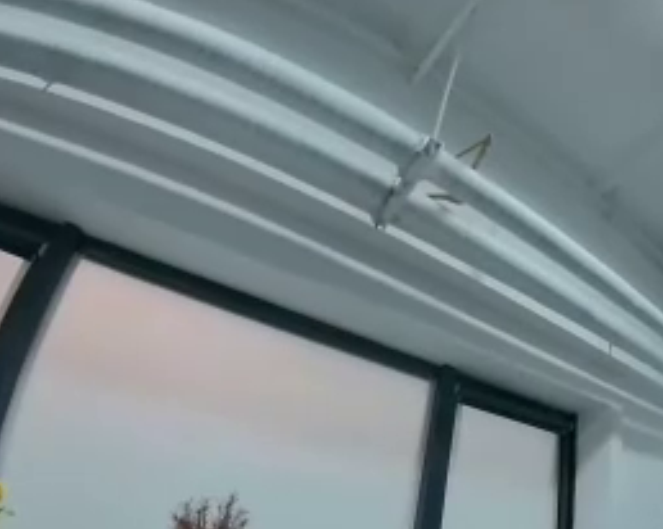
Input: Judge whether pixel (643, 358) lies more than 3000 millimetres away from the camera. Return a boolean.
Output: False
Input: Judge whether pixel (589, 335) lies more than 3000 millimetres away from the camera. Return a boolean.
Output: False
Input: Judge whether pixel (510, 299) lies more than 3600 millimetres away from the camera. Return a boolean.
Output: False
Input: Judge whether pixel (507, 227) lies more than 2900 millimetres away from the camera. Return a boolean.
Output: False
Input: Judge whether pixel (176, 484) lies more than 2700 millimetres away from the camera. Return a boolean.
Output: False
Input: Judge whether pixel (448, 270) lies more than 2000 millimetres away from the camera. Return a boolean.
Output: False
